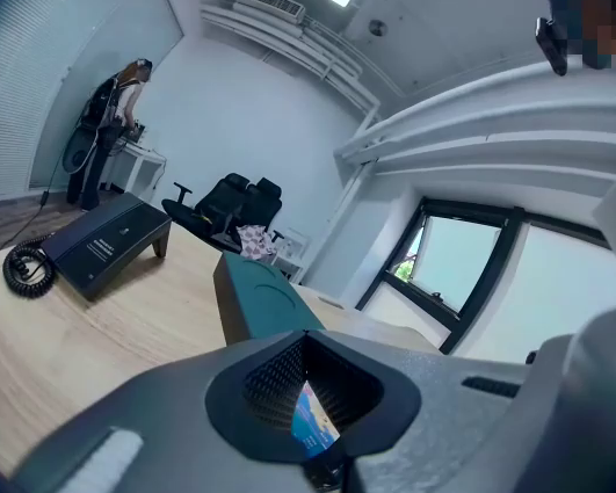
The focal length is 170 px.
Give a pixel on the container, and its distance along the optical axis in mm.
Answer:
[261,296], 291 mm

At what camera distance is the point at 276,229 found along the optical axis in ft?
8.16

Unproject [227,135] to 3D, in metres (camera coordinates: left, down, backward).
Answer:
(1.052, -1.468, -1.961)

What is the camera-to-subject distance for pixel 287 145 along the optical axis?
87.06 inches

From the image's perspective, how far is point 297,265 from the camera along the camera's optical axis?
7.302 feet

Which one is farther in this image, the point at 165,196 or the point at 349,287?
the point at 165,196

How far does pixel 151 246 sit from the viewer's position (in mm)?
319

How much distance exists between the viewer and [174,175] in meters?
1.91

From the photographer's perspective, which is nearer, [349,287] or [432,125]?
[432,125]

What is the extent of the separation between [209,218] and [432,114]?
212.1 centimetres

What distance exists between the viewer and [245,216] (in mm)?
2107

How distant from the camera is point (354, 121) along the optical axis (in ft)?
7.65

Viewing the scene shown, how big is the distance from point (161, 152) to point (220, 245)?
153.8cm

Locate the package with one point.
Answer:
[313,417]

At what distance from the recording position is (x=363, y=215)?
2031mm

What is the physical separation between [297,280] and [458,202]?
6.604ft

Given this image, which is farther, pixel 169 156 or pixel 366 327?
pixel 169 156

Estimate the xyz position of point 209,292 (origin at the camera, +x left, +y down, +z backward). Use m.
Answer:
(0.197, 0.093, -0.318)

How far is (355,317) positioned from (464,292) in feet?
4.15
